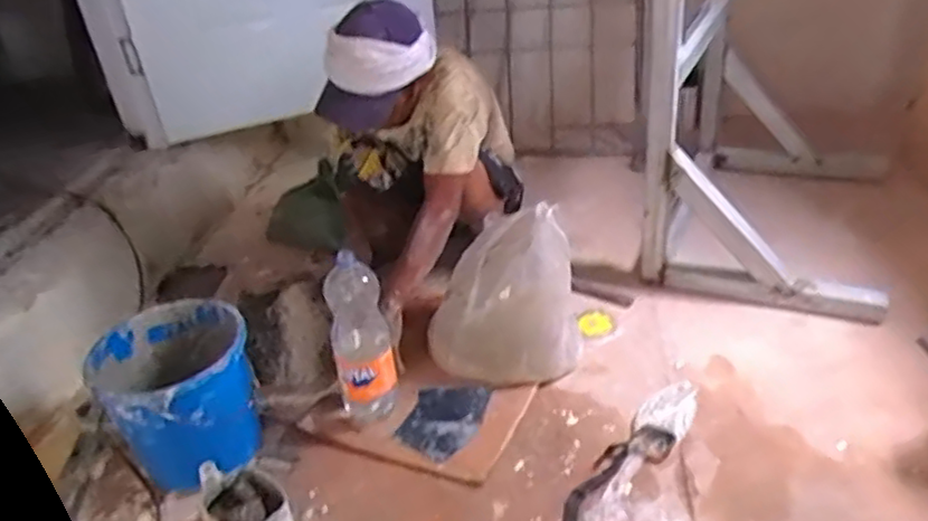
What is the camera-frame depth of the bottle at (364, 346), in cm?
121.8
